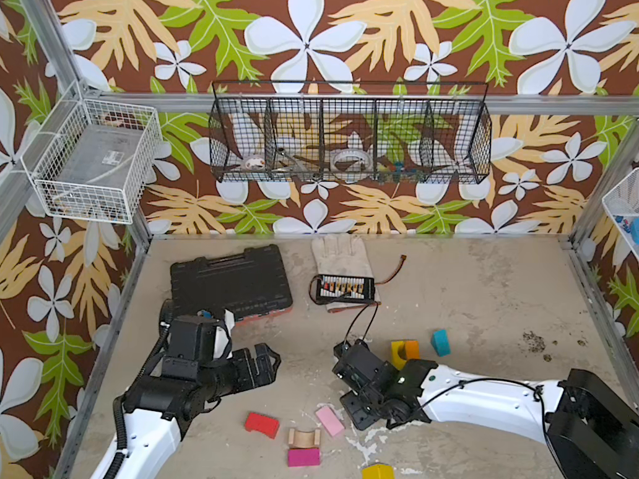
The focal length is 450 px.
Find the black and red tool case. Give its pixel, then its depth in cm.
(253, 283), 107.1 cm
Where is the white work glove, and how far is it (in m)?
(334, 254), 1.168 m
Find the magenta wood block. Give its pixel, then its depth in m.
(298, 457), 0.862 m
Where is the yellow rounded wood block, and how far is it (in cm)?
(371, 474), 83.9 cm
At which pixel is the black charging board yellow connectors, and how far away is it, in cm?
(335, 288), 107.8 cm
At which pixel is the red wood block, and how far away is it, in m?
(257, 422), 0.880 m
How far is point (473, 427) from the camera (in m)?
0.900
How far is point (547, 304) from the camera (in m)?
1.091
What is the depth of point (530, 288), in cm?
112.5
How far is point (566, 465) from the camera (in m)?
0.480
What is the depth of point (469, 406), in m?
0.560
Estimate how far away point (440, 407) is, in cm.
59.3
